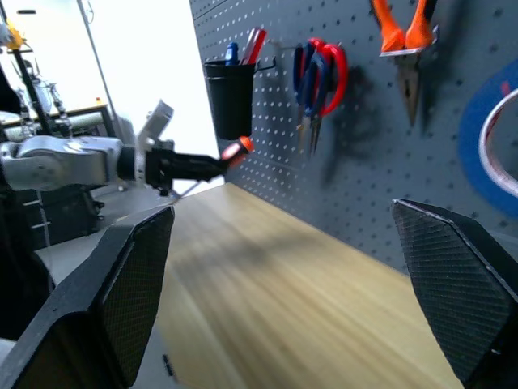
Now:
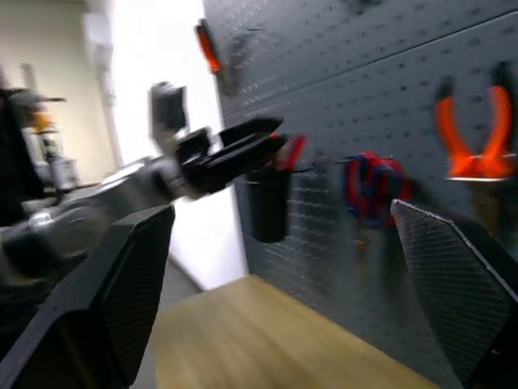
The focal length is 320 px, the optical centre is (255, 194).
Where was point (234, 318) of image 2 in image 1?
[207, 217]
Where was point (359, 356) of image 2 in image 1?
[311, 241]
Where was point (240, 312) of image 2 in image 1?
[213, 212]
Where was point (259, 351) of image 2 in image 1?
[225, 240]
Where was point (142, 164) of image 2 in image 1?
moved
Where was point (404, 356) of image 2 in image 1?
[347, 238]
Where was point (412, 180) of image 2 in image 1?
[355, 66]
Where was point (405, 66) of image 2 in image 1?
out of view
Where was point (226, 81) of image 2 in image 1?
out of view
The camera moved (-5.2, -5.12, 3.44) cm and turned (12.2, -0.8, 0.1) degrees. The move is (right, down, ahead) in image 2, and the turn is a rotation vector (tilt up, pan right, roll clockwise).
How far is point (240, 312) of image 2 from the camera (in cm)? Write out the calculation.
In image 1: (213, 212)
Lens distortion: small
With the camera's turn undone = (213, 212) rotated by (-12.2, 0.8, -0.1) degrees = (216, 282)
Disparity in y = 282 - 312 = -30 px
Pixels from centre = 282 - 194 = 88 px
Depth = (focal length * move down - pixels from centre * move ahead) / disparity = (320 * (-5.12) - 88 * 3.44) / (-30) = (-1638.4 - 302.72) / (-30) = -1941.12 / (-30) = 64.7 cm
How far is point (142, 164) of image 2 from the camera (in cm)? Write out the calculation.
In image 1: it moved, so can't triangulate
Depth: about 34.2 cm
